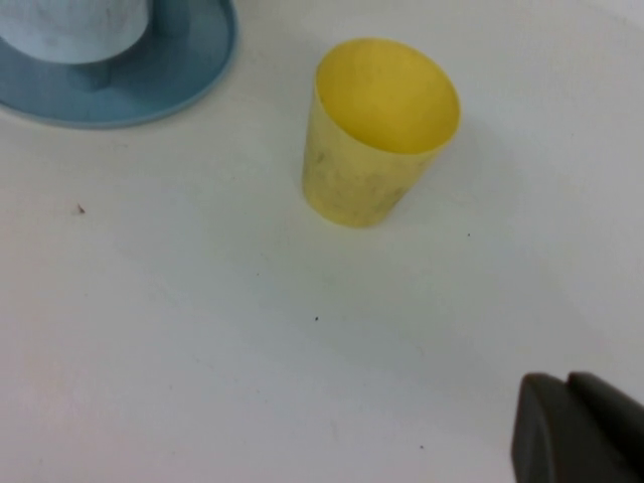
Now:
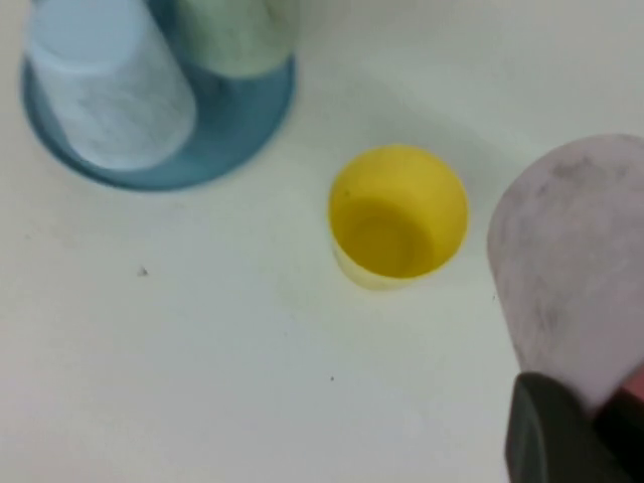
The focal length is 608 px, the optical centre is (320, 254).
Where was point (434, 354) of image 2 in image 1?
[422, 284]
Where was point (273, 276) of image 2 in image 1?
[236, 212]
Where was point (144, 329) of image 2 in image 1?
[85, 271]
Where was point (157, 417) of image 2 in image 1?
[108, 369]
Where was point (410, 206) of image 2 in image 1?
[383, 125]
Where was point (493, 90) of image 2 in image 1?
[432, 52]
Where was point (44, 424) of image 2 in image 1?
out of view
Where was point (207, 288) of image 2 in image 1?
[161, 225]
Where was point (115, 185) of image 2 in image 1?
[40, 120]
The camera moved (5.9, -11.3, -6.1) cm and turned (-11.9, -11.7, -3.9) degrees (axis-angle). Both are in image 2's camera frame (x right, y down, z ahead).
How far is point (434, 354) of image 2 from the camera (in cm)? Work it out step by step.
Match in image 1: (422, 284)
Lens distortion: small
With the camera's turn undone = (422, 284) rotated by (11.9, 11.7, 3.9) degrees = (560, 166)
Parallax in y = 166 - 354 = -188 px
Pixels from centre = 166 - 254 = -88 px
Depth = (focal length * move down - pixels from centre * move ahead) / parallax = (608 * (-11.3) - (-88) * (-6.1)) / (-188) = (-6870.4 - 536.8) / (-188) = -7407.2 / (-188) = 39.4 cm
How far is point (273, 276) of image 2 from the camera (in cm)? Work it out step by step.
Match in image 1: (236, 212)
Lens distortion: small
With the camera's turn undone = (236, 212) rotated by (11.9, 11.7, 3.9) degrees = (368, 80)
Parallax in y = 80 - 276 = -196 px
Pixels from centre = 80 - 254 = -174 px
Depth = (focal length * move down - pixels from centre * move ahead) / parallax = (608 * (-11.3) - (-174) * (-6.1)) / (-196) = (-6870.4 - 1061.4) / (-196) = -7931.8 / (-196) = 40.5 cm
